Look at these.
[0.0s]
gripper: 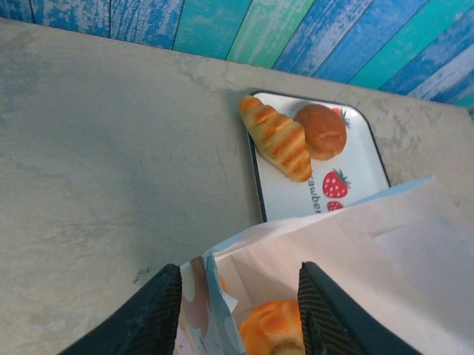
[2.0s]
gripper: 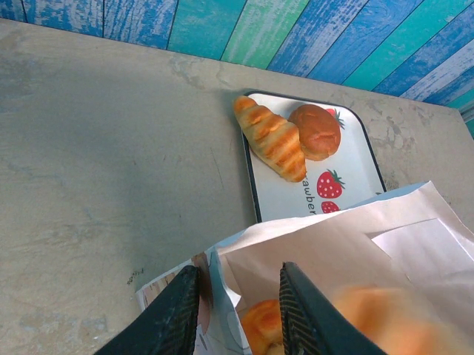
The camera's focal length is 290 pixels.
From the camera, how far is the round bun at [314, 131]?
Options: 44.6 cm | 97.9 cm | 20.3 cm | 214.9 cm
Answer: 44.6 cm
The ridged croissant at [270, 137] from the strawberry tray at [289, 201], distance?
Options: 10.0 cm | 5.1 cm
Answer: 10.0 cm
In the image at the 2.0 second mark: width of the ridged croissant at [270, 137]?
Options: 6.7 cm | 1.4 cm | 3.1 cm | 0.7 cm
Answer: 6.7 cm
